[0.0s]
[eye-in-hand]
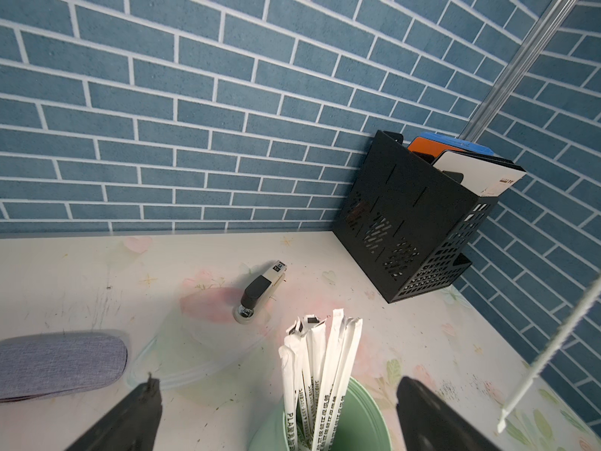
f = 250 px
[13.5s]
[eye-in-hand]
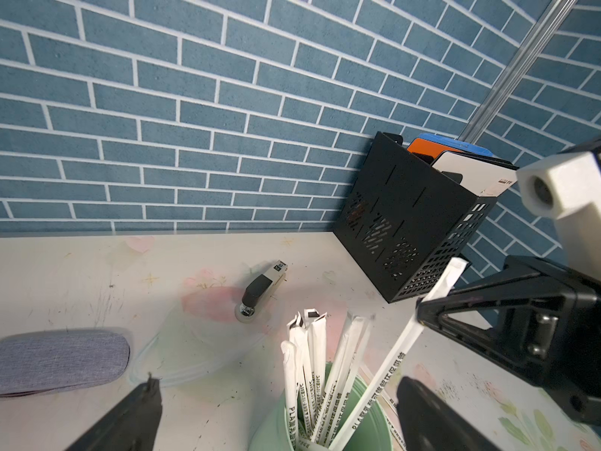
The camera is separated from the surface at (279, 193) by 61.8cm.
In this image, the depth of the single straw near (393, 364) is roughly 20.6cm.
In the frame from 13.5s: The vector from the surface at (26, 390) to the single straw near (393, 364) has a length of 39.5cm.
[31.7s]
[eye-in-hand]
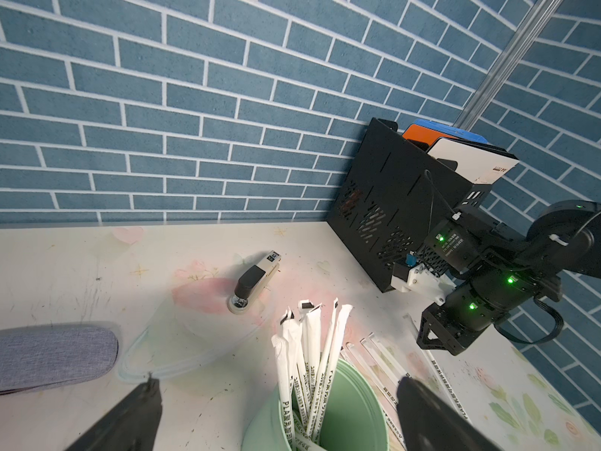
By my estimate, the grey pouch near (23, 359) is 25.0cm from the camera.
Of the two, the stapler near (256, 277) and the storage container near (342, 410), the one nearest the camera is the storage container.
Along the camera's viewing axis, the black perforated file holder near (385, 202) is 56.5cm out.
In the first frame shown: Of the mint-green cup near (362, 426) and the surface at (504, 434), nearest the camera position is the mint-green cup near (362, 426).
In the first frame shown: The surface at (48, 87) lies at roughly 33.3cm from the camera.
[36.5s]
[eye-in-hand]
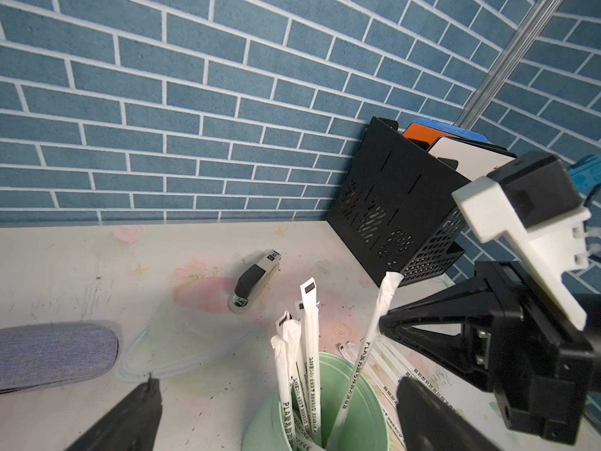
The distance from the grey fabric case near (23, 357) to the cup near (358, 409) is 37.2cm.
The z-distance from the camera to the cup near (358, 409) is 23.0cm.
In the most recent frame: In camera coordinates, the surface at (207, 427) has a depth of 29.2cm.
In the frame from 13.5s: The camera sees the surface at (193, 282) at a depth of 45.4cm.
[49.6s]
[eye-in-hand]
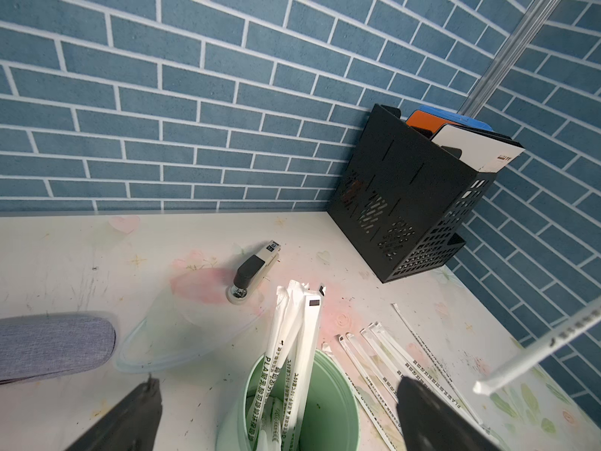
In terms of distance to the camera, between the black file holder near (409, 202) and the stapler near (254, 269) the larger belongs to the black file holder.
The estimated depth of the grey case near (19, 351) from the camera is 24.1cm.
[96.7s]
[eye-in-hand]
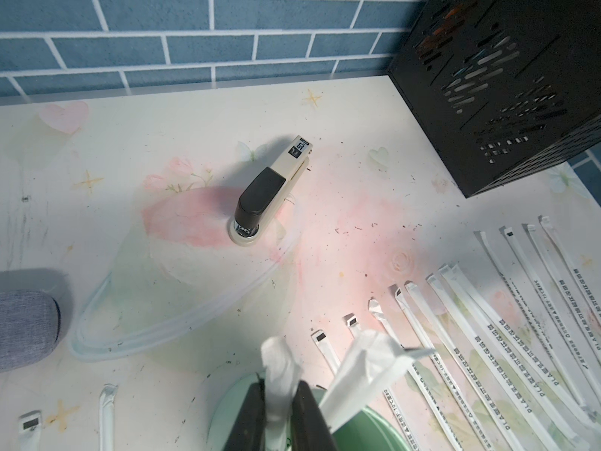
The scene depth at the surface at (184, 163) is 30.5cm.
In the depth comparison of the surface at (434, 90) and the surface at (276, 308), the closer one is the surface at (276, 308).
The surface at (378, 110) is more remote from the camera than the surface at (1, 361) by 27.4cm.
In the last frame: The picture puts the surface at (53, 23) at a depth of 25.9cm.
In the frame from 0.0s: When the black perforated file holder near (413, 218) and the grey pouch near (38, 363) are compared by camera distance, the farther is the black perforated file holder.
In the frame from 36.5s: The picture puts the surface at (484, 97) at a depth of 70.3cm.
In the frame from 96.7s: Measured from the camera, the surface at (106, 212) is 25.6cm away.
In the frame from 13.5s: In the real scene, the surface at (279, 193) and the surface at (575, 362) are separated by 52.9cm, point to point.
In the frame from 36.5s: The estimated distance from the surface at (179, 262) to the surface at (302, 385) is 34.3cm.
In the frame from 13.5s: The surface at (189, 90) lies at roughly 41.4cm from the camera.
